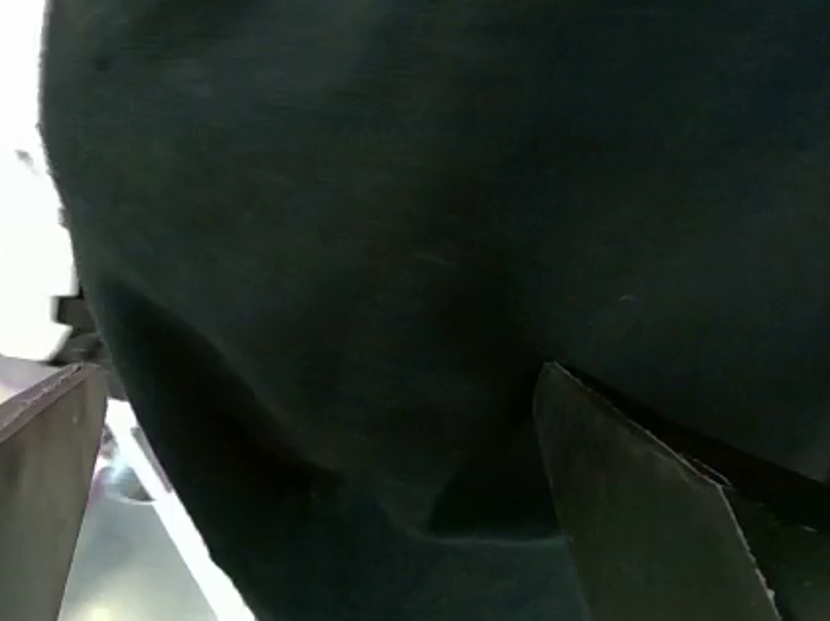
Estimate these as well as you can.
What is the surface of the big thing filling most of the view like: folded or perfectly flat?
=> It has soft folds and creases, especially toward the bottom.
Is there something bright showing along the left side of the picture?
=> Yes, there is.
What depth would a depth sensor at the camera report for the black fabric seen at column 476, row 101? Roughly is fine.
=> Approximately 12 cm.
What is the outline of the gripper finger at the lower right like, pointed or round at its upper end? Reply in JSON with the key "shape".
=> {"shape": "pointed"}
